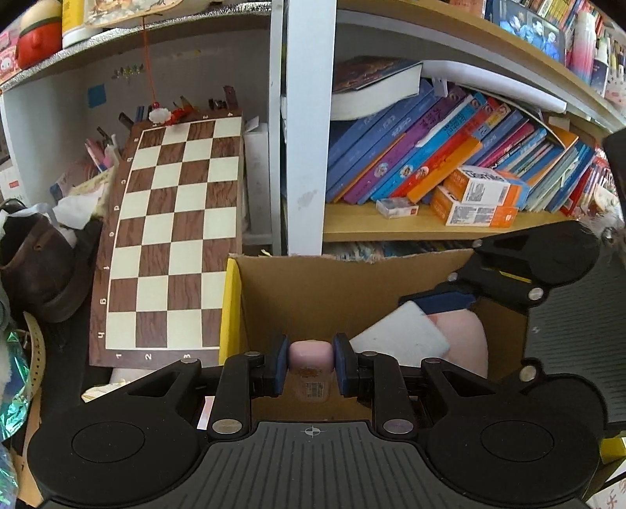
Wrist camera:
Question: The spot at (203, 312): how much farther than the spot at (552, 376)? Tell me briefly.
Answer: That's about 14.5 cm.

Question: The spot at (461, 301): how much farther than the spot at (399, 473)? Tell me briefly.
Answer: That's about 11.2 cm.

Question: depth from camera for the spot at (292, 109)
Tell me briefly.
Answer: Roughly 23.0 cm.

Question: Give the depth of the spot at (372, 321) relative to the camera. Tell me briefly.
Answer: Maybe 25.1 cm.

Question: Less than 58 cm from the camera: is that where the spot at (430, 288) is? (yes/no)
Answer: Yes

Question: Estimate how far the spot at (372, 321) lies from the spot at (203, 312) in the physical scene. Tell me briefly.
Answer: It comes to 14.4 cm.

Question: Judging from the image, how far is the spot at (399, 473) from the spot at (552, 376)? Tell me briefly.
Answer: 8.2 cm or so.

